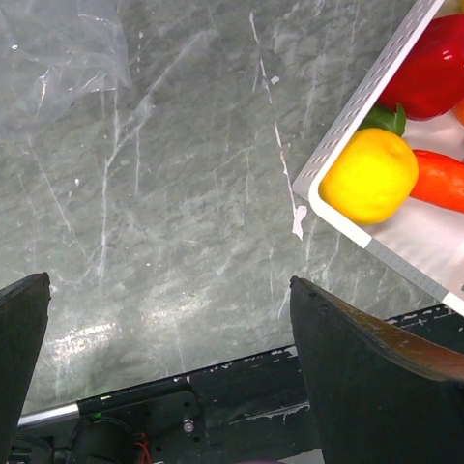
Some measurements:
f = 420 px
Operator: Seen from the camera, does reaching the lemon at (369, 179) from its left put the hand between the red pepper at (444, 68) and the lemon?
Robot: no
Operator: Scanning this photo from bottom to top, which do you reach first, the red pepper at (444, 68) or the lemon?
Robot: the lemon
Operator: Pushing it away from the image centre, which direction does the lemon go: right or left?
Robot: right
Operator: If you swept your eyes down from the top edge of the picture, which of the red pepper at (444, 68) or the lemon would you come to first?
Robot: the red pepper
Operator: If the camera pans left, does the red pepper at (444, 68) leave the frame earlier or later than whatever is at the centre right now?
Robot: earlier
